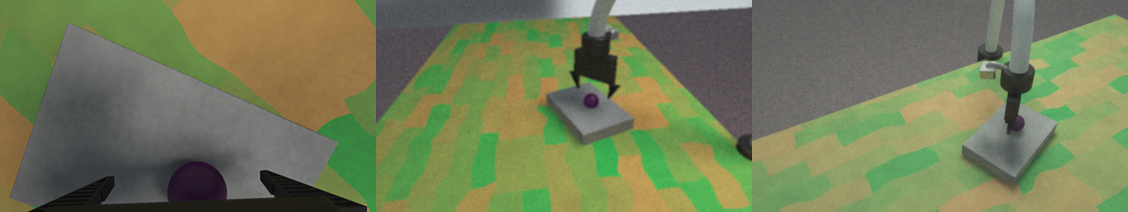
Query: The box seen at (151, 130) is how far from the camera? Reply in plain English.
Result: Approximately 16.8 cm.
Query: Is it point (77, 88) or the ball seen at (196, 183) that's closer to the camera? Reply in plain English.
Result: The ball seen at (196, 183), I think.
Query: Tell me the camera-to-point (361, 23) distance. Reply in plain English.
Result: Maybe 19.2 cm.
